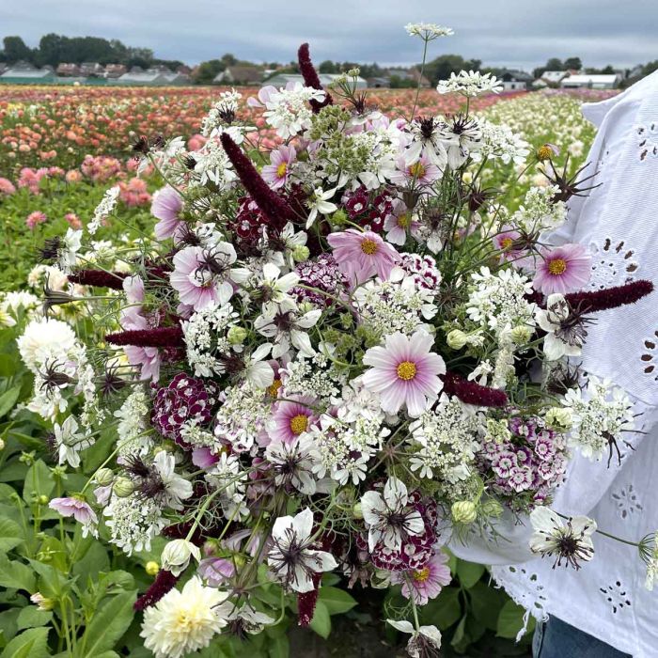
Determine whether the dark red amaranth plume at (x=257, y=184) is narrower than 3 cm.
yes

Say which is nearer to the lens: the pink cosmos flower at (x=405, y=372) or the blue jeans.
Looks like the pink cosmos flower.

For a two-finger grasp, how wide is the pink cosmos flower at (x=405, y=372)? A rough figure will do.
Around 7 cm across.

